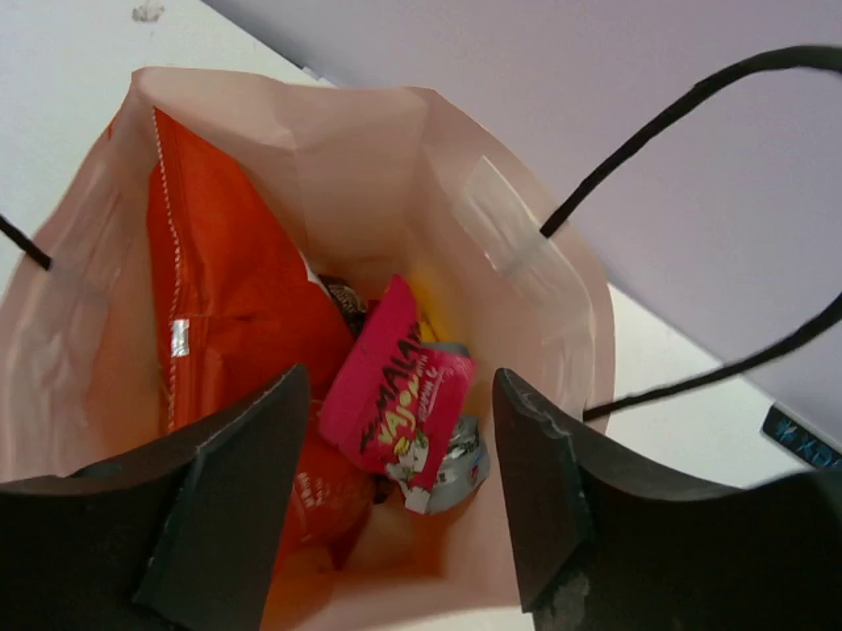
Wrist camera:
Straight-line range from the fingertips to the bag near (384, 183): 0.129 m.
